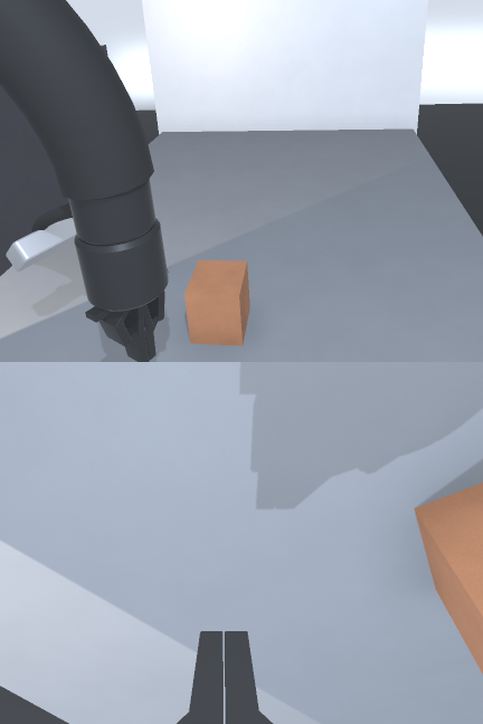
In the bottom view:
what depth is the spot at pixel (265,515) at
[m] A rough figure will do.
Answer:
0.17
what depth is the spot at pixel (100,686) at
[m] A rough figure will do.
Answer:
0.27
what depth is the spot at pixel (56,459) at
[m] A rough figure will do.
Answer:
0.15
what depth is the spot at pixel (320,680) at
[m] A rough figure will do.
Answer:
0.27
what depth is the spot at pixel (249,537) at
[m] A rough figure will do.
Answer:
0.18
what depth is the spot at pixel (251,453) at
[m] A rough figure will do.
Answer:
0.15
